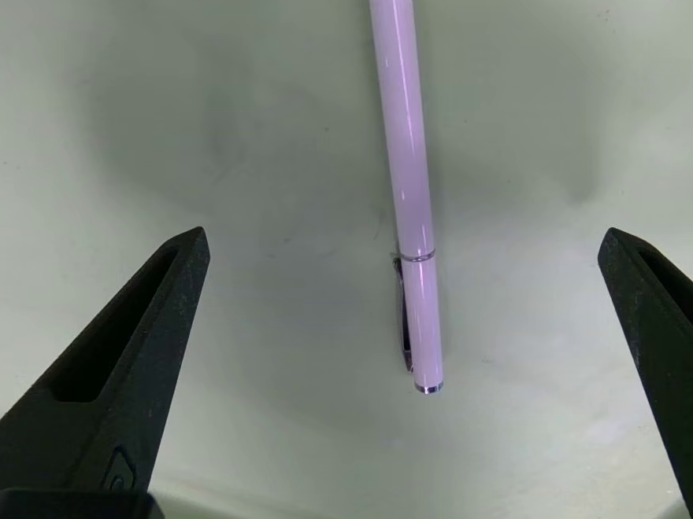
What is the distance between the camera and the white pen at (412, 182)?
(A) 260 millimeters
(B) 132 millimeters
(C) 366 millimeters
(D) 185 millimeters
B

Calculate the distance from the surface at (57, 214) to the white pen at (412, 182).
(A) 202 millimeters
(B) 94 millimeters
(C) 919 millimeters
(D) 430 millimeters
B

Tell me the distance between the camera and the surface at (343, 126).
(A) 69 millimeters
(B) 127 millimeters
B

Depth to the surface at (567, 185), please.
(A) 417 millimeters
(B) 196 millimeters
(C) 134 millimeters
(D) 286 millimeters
C

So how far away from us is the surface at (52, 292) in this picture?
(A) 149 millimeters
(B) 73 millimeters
A

